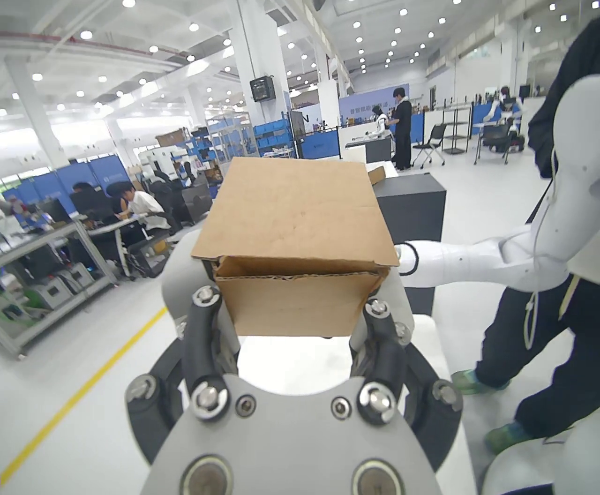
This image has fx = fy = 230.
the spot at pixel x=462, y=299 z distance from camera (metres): 1.56
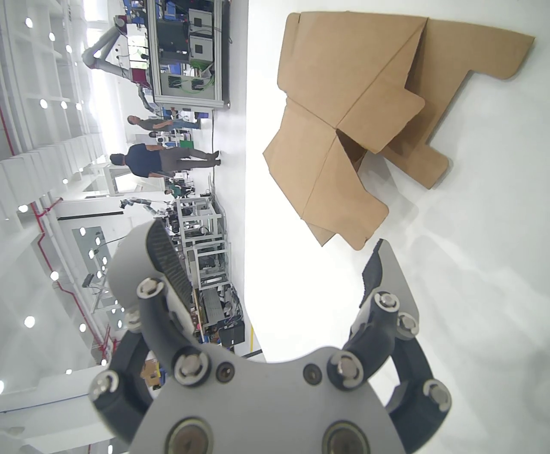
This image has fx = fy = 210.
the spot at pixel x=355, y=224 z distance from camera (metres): 0.14
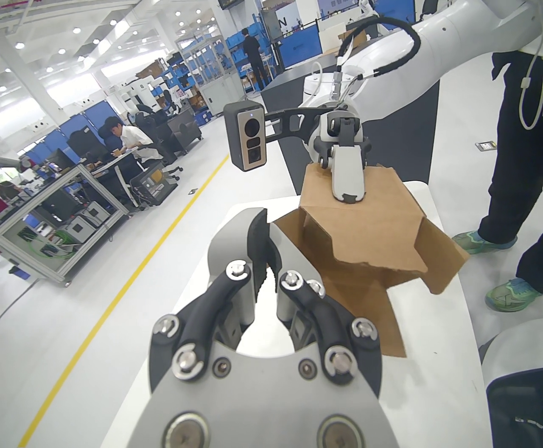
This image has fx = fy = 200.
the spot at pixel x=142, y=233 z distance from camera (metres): 2.38
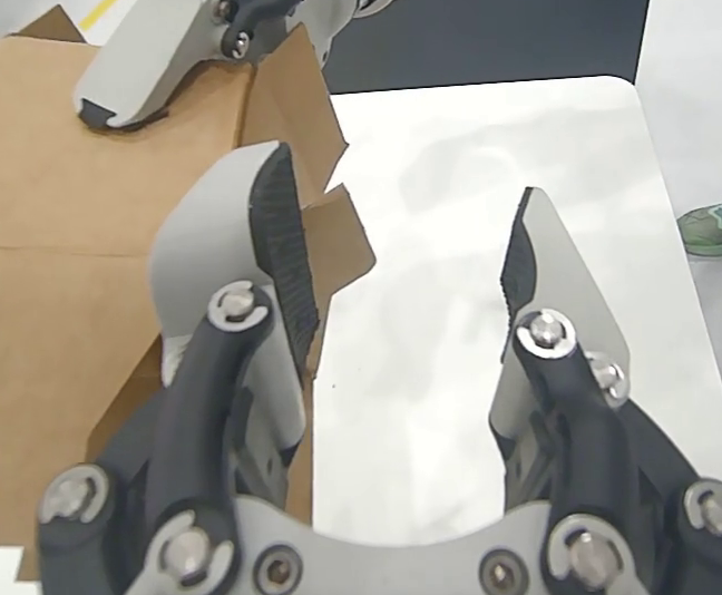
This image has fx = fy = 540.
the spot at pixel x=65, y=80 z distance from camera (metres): 0.15
